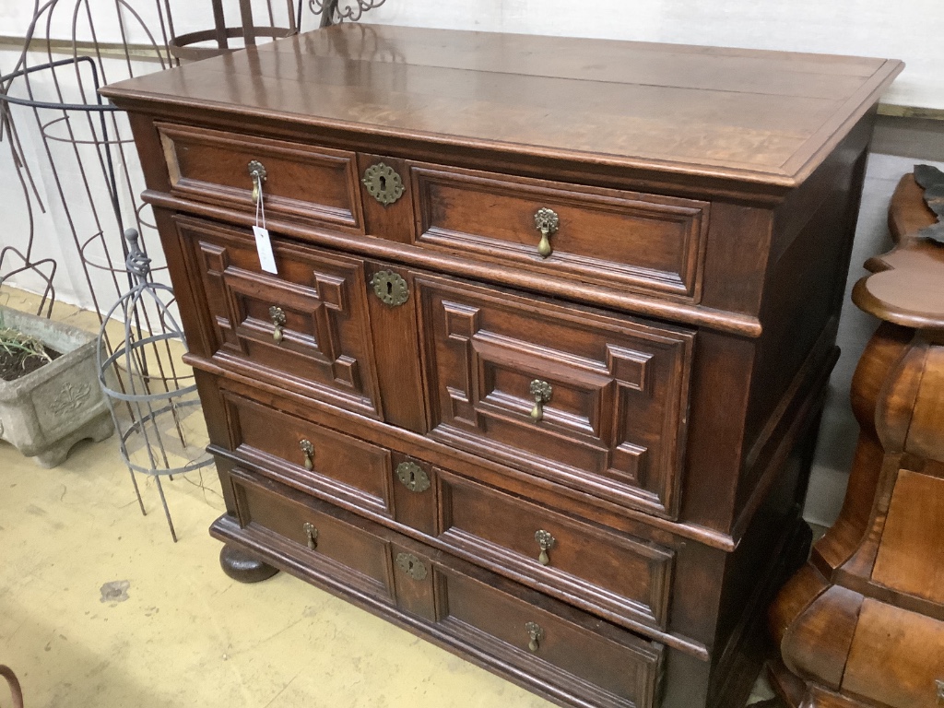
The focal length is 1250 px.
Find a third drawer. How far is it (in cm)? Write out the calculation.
Position in the image: (461, 513)
Endpoints: (230, 419), (668, 596)
Size in pixels = √((668 − 230)² + (596 − 419)²) = 472 px
Actual size ≈ 74.1 cm
Depth = focal length × actual size ÷ size in pixels = 1250 × 74.1 ÷ 472 = 196.2 cm
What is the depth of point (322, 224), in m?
1.813
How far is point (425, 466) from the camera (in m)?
1.952
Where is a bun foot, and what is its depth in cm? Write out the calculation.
Position in the image: (243, 565)
Endpoints: (220, 555), (271, 576)
Size in pixels = √((271 − 220)² + (576 − 555)²) = 55 px
Actual size ≈ 10.4 cm
Depth = focal length × actual size ÷ size in pixels = 1250 × 10.4 ÷ 55 = 236.4 cm
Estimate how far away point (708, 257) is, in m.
1.541
